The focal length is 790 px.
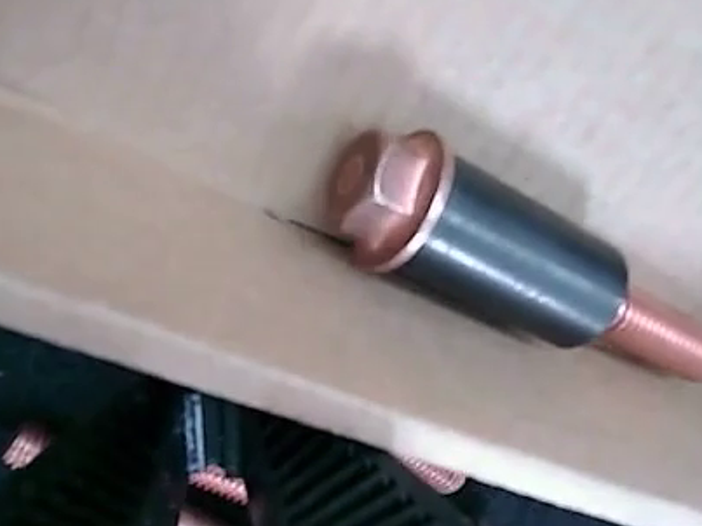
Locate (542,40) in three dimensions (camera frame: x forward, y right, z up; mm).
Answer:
(115, 27, 32)

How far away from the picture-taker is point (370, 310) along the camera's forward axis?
11.3 cm

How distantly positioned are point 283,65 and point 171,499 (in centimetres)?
6.2

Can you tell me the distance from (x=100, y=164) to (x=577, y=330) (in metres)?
0.07

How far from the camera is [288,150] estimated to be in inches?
4.64

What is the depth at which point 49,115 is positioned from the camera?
0.11 metres

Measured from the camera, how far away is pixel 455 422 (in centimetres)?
10.0

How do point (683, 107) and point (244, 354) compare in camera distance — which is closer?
point (244, 354)

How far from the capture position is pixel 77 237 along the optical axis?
90 millimetres

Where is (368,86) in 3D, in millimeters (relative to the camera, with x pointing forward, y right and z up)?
(115, 2, 26)

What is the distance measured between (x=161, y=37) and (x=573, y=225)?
0.07 metres

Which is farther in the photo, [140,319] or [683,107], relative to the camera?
[683,107]

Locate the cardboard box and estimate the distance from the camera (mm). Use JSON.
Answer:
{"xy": [98, 267], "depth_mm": 88}

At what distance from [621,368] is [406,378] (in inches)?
2.13

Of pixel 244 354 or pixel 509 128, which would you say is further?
pixel 509 128

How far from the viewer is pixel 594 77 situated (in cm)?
11.9

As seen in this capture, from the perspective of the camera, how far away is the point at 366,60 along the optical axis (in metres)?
0.11

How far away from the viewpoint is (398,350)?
0.11 meters
